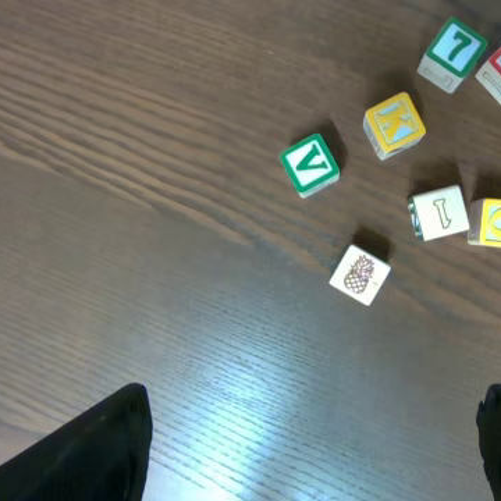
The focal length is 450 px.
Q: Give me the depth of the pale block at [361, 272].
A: 11.5 in
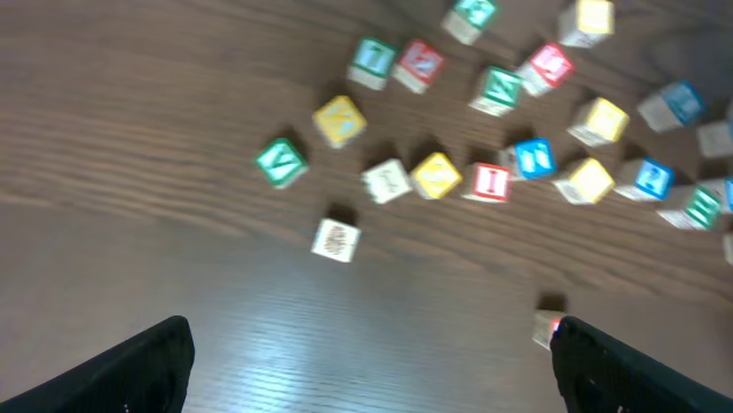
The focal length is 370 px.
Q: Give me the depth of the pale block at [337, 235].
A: 12.1 in
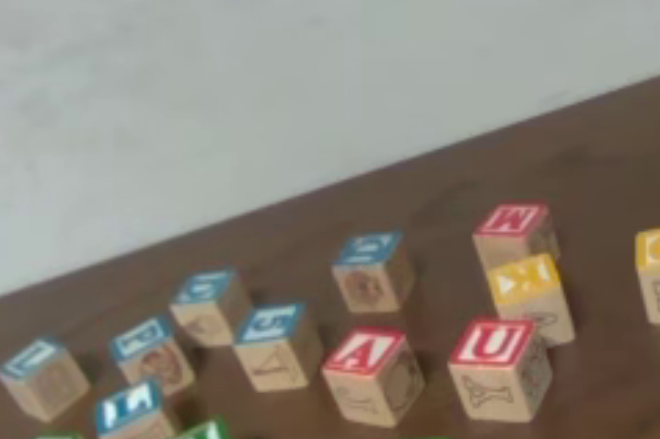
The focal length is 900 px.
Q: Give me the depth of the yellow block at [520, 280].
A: 15.8 in
